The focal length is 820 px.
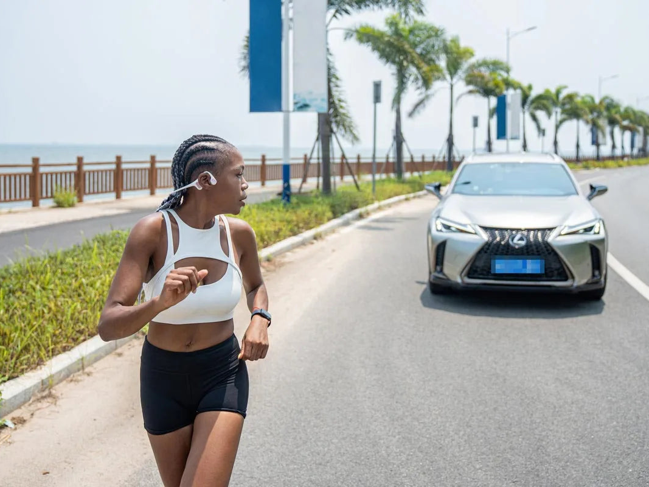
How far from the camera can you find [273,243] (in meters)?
12.5

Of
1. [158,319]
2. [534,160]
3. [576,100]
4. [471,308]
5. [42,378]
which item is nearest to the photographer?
[158,319]

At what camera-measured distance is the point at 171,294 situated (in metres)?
2.38

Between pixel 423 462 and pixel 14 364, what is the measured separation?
287 cm

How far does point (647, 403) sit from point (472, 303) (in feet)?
11.1

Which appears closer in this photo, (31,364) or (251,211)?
(31,364)

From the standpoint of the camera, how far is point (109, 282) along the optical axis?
25.8 feet

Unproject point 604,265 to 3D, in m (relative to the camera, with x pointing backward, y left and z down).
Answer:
(-8.01, -2.75, 0.22)

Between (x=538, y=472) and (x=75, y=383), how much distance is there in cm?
319

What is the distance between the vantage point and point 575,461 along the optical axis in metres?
4.18

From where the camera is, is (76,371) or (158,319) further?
(76,371)

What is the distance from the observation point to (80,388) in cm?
553

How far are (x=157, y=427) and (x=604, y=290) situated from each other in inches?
258

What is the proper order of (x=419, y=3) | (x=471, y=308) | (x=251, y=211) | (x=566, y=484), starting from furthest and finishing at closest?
(x=419, y=3) > (x=251, y=211) > (x=471, y=308) > (x=566, y=484)

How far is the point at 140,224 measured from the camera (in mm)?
2800

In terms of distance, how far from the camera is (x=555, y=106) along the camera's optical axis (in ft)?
235

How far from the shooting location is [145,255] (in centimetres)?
277

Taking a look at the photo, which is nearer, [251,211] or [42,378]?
[42,378]

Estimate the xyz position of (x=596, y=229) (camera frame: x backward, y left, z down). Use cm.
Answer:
(-809, -271, -14)

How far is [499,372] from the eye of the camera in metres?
5.84

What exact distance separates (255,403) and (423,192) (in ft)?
78.2

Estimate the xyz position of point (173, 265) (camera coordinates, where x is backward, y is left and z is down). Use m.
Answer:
(-2.78, 0.51, 0.07)

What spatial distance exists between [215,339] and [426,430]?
84.1 inches
